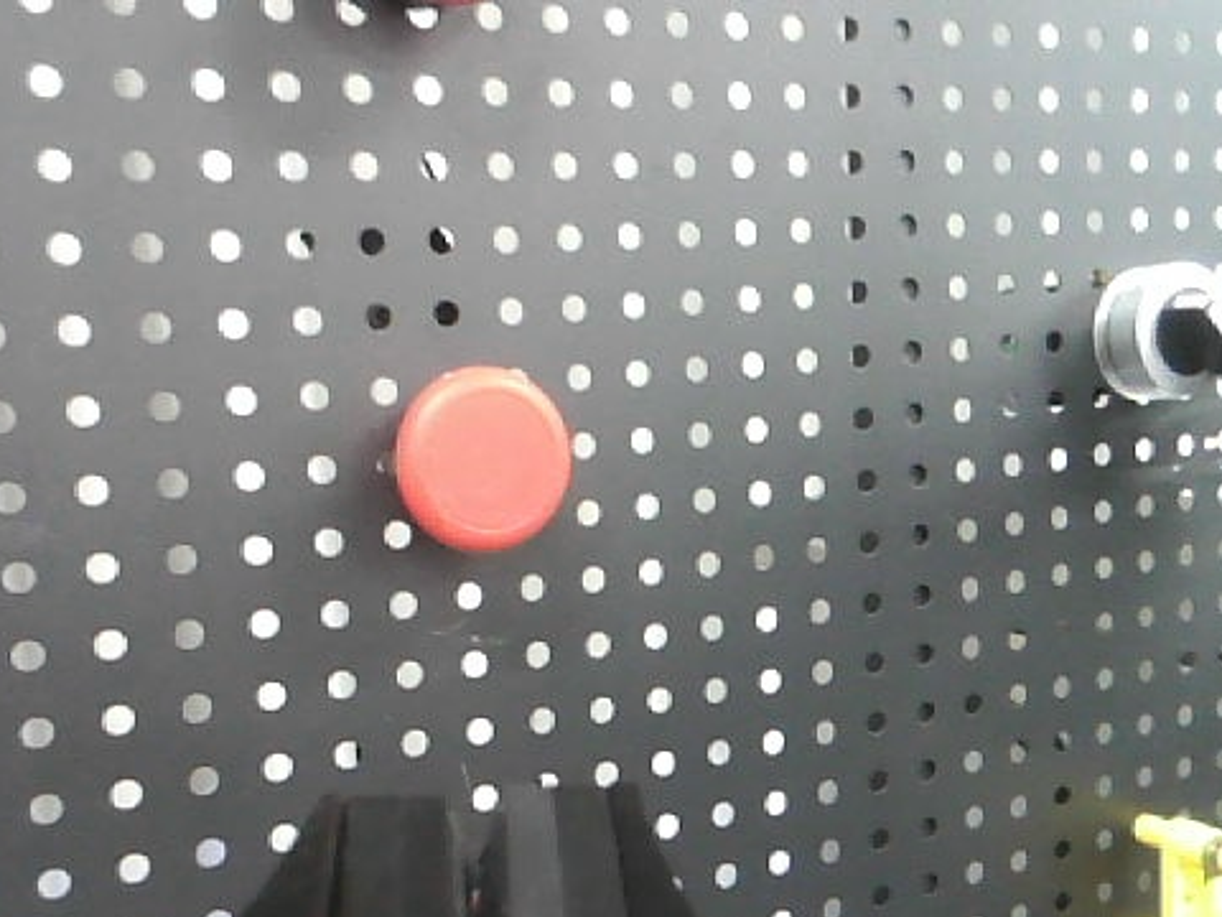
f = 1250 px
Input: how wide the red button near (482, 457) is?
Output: My estimate is 3.8 centimetres.
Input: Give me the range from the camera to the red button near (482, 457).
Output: Depth: 26.1 centimetres.
